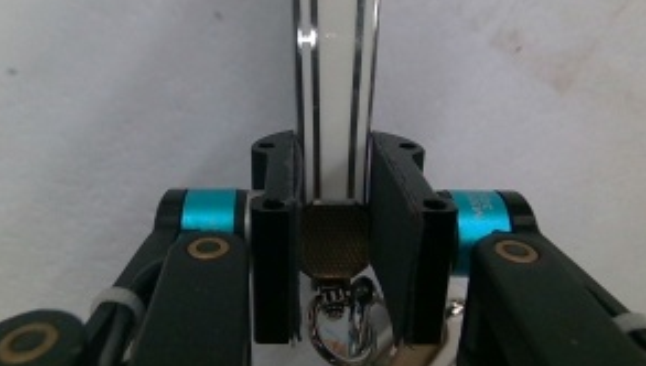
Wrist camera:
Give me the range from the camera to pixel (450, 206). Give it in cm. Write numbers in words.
seven centimetres
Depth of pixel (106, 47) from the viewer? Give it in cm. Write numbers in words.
eleven centimetres
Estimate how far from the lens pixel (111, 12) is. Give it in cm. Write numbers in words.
eleven centimetres
